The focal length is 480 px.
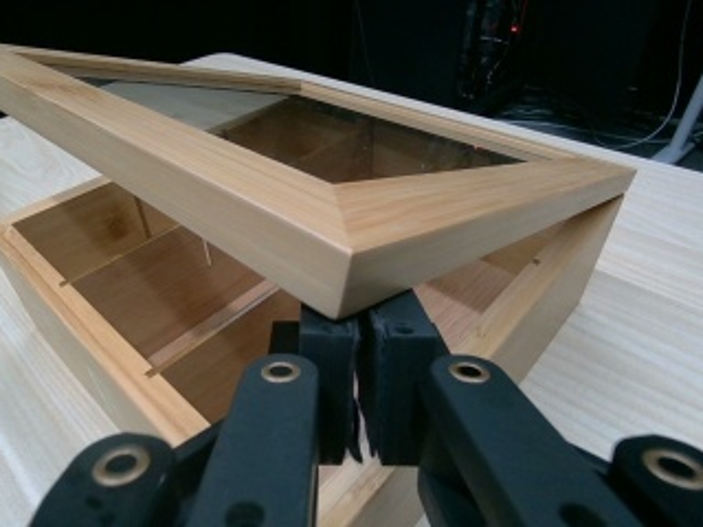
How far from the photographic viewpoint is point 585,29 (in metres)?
2.03

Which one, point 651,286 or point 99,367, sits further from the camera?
point 651,286

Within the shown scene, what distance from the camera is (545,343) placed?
0.843 feet

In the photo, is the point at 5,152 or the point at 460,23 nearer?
the point at 5,152

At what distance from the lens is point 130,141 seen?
0.11 metres

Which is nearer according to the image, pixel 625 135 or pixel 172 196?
pixel 172 196

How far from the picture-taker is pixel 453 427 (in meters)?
0.06

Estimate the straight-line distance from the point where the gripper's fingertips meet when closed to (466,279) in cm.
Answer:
20.2

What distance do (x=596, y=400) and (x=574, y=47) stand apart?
2.25m

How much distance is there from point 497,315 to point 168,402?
4.70 inches

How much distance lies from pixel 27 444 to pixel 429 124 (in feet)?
0.93

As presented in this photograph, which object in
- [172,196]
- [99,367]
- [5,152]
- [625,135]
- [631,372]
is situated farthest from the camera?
[625,135]

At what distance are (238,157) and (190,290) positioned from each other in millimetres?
156

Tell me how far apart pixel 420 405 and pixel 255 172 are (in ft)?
0.19

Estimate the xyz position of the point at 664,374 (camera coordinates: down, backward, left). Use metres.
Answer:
(0.056, -0.255, -0.157)

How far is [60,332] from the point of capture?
195 mm

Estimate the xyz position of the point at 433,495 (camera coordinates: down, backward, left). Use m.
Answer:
(0.035, -0.073, -0.012)

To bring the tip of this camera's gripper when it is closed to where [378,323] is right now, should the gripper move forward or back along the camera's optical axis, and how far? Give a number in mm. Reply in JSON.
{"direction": "back", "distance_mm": 34}

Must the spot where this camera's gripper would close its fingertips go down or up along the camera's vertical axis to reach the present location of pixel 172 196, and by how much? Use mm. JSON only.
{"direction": "up", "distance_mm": 21}

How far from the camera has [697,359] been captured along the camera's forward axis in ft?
0.86

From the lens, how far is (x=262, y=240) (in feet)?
0.28

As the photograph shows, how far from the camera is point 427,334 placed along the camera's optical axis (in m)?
0.07

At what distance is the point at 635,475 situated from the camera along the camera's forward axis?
57 millimetres

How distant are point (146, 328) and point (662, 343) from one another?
275 mm

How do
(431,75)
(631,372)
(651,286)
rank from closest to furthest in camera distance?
(631,372)
(651,286)
(431,75)

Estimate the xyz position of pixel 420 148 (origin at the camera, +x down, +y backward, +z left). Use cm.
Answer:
(-7.3, -30.8, -4.3)

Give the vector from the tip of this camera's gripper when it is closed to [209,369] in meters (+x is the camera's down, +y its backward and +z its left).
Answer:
(0.034, -0.066, 0.052)
